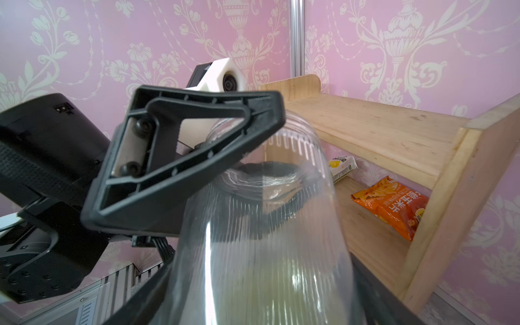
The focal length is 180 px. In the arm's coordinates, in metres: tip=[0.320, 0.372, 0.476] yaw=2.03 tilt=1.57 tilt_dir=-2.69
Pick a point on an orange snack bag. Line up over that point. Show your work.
Orange snack bag: pixel (391, 205)
Going straight down, the gripper lands at: (261, 263)
Gap right in the picture: about 0.252 m
Gap up in the picture: about 0.234 m
Picture right, in the arm's axes = (cos(yaw), sin(yaw)) = (cos(2.03), sin(2.03)) = (-0.443, 0.896)
Picture up, in the arm's axes = (-sin(yaw), cos(yaw)) = (-0.896, -0.443)
Move = gap right * picture right + gap up * picture up = 0.252 * (-0.443, 0.896) + 0.234 * (-0.896, -0.443) = (-0.321, 0.122) m
New position = tip + move = (0.320, 0.372) + (-0.321, 0.122) = (-0.001, 0.494) m
Distance to move = sqrt((-0.321)^2 + 0.122^2) = 0.343 m
Already lined up (within 0.02 m)? 0.343 >= 0.02, so no
